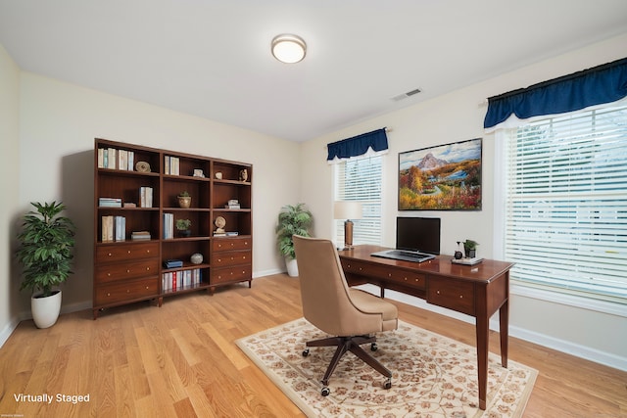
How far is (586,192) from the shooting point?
2.09m

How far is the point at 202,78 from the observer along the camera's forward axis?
268 cm

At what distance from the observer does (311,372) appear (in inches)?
72.1

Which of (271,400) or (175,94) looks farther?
(175,94)

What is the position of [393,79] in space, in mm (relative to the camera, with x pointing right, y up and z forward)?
(875, 1418, 2670)

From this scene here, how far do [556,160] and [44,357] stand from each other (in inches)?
185

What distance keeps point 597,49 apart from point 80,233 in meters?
5.43

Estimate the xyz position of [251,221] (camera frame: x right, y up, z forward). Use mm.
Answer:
(-990, -203, 3877)

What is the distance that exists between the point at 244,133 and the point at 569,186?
168 inches

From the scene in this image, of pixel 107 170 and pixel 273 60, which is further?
pixel 107 170

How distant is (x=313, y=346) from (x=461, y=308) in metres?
1.13

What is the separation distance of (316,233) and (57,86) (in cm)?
402

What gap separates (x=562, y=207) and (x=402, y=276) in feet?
5.51

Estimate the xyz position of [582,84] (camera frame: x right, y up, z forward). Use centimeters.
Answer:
(228, 106, 207)

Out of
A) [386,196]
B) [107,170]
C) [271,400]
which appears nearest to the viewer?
[271,400]

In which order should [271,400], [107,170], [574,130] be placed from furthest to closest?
[107,170] > [574,130] > [271,400]

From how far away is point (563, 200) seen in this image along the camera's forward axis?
2197 millimetres

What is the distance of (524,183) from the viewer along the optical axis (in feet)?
7.91

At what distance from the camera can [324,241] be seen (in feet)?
5.23

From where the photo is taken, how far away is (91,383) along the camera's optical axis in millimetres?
1668

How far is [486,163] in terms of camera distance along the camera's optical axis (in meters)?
2.61

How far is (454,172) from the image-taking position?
112 inches
